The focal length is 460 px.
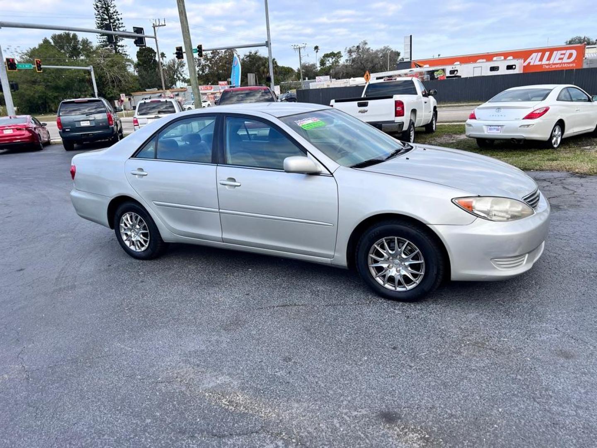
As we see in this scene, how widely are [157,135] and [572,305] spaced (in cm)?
411

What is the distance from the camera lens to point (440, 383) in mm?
2799

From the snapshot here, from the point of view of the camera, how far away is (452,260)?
3.51 meters

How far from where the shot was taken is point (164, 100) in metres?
17.1

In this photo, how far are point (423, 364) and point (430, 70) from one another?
42.3 m

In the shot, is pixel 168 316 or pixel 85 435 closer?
pixel 85 435

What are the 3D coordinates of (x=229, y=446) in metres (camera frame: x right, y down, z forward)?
(-0.36, 1.15, 2.41)

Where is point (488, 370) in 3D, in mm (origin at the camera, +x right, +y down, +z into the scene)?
(1177, 909, 2885)

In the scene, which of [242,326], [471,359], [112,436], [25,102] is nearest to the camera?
[112,436]

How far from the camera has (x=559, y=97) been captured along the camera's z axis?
393 inches

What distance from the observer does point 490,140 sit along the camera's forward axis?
10.4m

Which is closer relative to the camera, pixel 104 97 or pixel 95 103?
pixel 95 103

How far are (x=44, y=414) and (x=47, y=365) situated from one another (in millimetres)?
591

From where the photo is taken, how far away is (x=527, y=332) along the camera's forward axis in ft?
10.7

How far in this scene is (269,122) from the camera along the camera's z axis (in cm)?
422

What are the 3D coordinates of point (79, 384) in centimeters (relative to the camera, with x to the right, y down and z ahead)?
(-142, 104, 301)

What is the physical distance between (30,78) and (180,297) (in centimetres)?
7943

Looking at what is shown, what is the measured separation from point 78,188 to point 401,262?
153 inches

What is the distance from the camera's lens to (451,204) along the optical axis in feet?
11.3

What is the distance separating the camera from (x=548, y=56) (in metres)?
36.8

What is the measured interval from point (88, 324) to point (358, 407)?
238 cm

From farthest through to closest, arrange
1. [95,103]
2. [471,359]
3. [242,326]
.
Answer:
[95,103] > [242,326] > [471,359]

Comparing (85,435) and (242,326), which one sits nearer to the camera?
(85,435)
